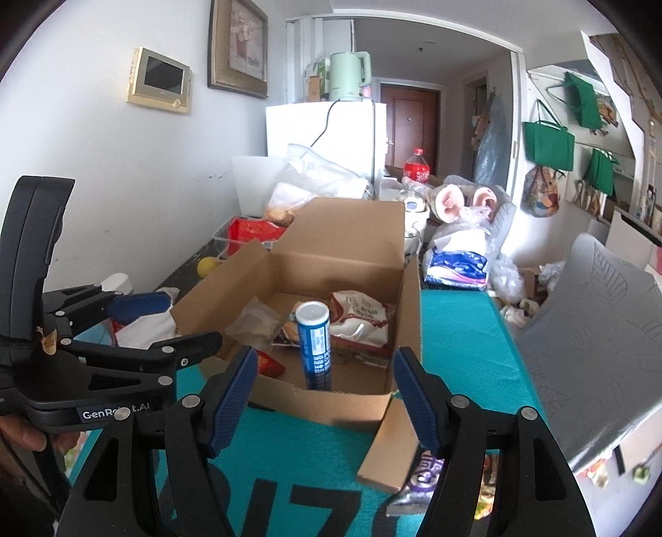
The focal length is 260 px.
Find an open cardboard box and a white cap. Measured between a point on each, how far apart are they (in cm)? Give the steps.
Open cardboard box: pixel (352, 231), depth ≈ 47.1 cm
White cap: pixel (313, 313), depth ≈ 21.0 cm
Gap across the image ≈ 13.5 cm
Depth gap = 47.1 - 21.0 = 26.1 cm
Straight-line distance = √(gap across the image² + depth gap²) = √(13.5² + 26.1²) = 29.4 cm
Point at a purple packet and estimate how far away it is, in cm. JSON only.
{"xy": [418, 483], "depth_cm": 16.4}
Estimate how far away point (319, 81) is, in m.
0.933
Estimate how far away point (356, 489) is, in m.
0.193
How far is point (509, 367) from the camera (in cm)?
30.2
